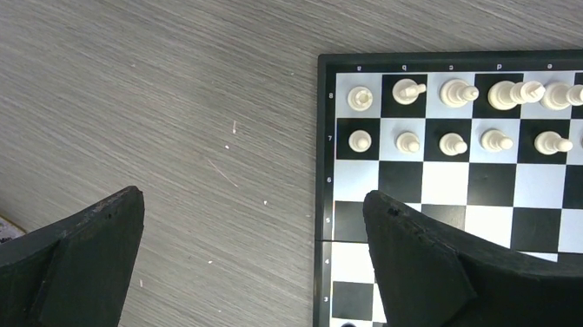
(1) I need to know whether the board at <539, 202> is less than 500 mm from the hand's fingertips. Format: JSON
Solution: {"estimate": true}
